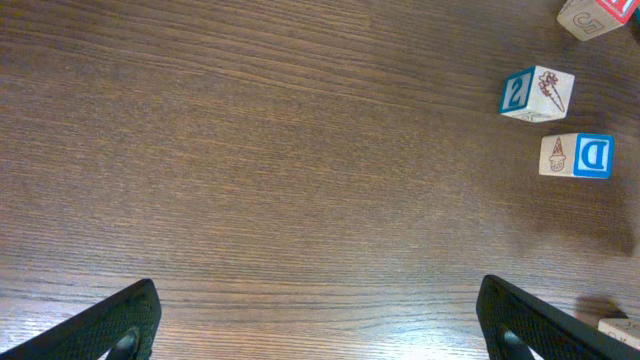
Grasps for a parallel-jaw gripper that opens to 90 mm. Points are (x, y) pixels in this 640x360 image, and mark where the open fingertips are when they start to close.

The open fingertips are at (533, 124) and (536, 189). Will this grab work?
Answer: No

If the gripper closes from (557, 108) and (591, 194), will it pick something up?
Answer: Yes

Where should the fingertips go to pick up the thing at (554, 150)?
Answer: [[566, 188], [567, 124]]

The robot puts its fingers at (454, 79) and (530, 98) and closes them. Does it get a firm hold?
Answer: No

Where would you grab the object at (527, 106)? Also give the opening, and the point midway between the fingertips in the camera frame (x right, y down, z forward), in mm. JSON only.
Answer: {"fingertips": [[522, 137], [523, 59]], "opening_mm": 58, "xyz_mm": [152, -62, 243]}

